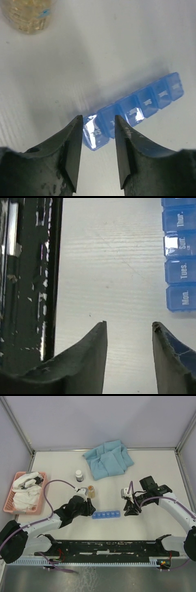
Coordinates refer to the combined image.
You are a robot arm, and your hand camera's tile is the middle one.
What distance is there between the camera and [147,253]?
0.28 meters

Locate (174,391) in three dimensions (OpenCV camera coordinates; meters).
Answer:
(0.025, 0.031, 0.073)

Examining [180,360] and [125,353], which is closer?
[180,360]

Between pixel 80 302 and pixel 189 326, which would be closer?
pixel 189 326

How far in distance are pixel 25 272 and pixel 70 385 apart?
0.28 metres

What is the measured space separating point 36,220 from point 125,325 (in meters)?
0.18

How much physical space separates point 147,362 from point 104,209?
7.55 inches

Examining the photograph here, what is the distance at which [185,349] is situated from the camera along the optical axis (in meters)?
0.10

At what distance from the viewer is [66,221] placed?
1.022 ft

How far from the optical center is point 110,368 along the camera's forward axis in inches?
10.95

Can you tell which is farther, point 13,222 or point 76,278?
point 13,222

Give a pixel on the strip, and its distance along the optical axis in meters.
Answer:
(183, 244), 0.243 meters

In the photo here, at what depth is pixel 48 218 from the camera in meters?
0.32

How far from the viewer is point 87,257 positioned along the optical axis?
0.30m

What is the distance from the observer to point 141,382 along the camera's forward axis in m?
0.27

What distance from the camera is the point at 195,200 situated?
0.796 feet

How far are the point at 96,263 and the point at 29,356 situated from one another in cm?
14.2

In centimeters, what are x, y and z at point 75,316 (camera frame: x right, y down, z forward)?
(-2.6, 2.5, 29.7)
